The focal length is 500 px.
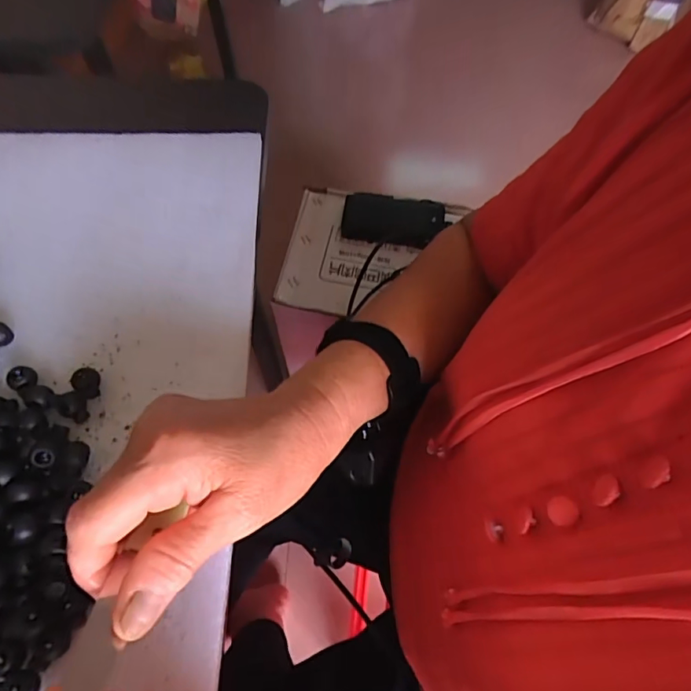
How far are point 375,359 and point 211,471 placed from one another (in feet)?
0.40

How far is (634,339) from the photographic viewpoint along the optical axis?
191mm

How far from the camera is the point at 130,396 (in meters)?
0.32

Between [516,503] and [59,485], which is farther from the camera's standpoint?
[59,485]

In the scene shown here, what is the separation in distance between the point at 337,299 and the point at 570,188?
0.49 meters

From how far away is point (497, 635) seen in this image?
22.1 cm

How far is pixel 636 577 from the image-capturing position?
17.1cm

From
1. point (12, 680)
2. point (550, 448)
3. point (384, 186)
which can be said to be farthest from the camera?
point (384, 186)

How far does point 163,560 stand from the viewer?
21.0 centimetres

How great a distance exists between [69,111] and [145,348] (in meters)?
0.39

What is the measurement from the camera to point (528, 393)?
9.03 inches

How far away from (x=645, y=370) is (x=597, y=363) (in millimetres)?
20

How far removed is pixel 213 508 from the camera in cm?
21.5

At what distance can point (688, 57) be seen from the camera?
0.20m

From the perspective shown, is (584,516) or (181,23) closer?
(584,516)

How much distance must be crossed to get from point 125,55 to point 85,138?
851 millimetres

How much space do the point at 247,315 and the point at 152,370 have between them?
7.1cm

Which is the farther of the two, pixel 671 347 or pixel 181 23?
pixel 181 23

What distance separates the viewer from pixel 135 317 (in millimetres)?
338

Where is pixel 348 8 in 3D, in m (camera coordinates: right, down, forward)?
(0.014, -1.191, 1.785)

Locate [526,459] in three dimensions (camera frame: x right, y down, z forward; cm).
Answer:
(8.5, 5.4, 22.8)

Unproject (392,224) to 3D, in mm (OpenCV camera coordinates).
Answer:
(73, -184, 758)

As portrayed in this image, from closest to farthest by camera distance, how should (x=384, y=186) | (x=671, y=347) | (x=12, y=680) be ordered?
(x=671, y=347), (x=12, y=680), (x=384, y=186)
